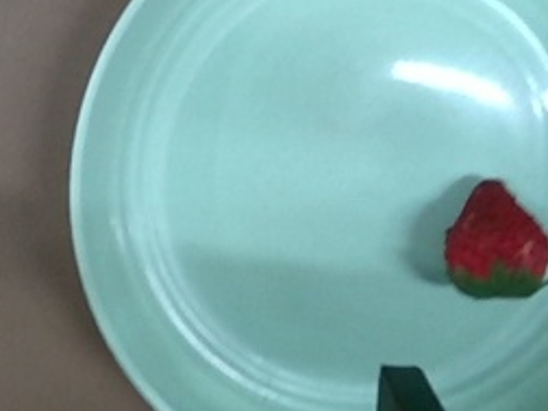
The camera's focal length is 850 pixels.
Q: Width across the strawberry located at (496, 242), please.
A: 3.1 centimeters
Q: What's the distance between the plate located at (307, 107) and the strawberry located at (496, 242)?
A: 7.0 centimeters
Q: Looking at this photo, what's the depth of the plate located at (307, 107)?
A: 27.2 centimeters
